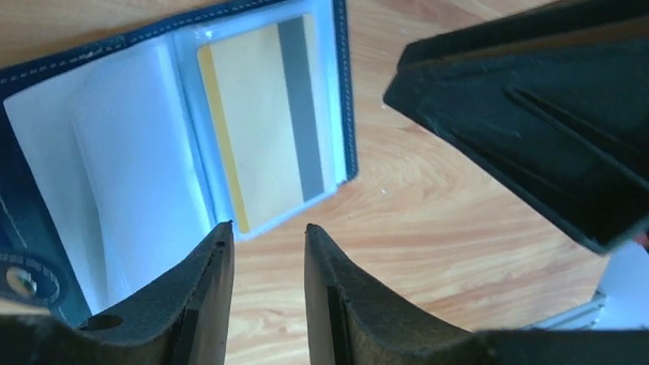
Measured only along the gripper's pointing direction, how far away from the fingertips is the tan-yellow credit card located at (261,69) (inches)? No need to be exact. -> 3
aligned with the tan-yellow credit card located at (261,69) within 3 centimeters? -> yep
